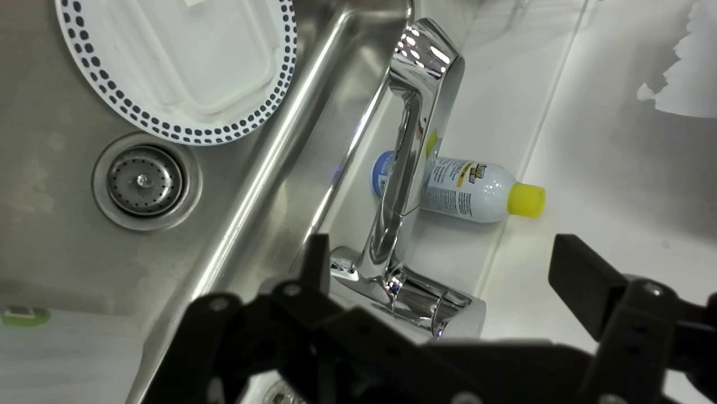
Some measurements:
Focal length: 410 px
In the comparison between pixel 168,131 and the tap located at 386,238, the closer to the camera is the tap located at 386,238.
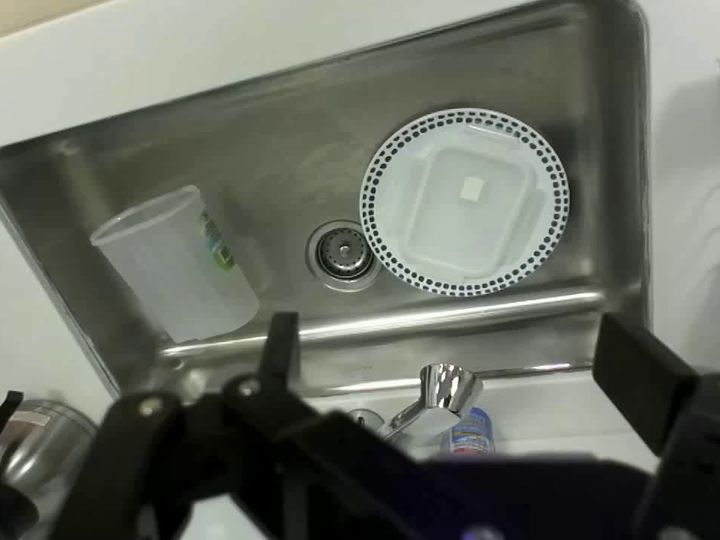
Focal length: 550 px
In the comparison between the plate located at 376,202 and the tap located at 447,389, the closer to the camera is the tap.
